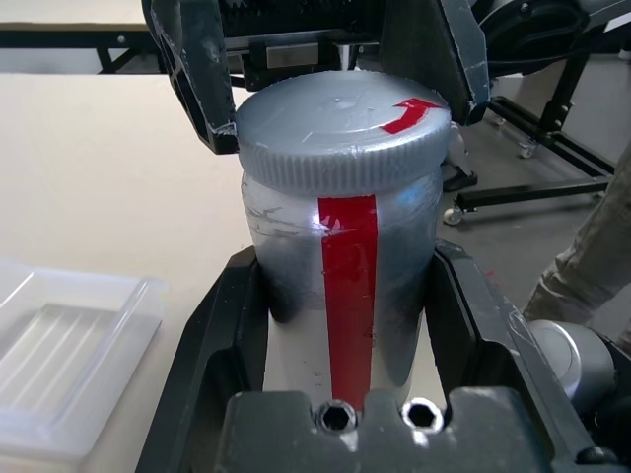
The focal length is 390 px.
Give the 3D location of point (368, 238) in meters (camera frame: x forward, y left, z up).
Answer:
(0.083, -0.011, 0.000)

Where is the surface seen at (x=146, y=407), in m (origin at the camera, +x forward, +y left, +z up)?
(0.215, 0.095, -0.095)

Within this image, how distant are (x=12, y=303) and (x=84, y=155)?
0.224m

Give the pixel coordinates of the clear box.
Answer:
(70, 359)

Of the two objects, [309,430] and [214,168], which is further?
[214,168]

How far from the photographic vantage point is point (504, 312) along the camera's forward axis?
8.3 cm

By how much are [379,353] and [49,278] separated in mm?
271

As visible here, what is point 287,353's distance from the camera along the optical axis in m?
0.117

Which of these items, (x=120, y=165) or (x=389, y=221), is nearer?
(x=389, y=221)

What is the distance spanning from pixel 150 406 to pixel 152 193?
8.91 inches

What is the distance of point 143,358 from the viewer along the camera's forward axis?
240 mm

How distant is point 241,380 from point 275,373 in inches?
6.33

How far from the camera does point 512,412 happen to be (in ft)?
0.204

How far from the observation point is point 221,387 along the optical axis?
8.0cm

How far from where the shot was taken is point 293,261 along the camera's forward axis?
90 mm

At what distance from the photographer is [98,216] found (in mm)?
347

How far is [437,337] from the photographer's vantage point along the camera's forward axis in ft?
0.331

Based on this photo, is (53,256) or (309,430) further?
(53,256)

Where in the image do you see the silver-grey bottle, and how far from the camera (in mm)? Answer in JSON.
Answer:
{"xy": [340, 286], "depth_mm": 90}
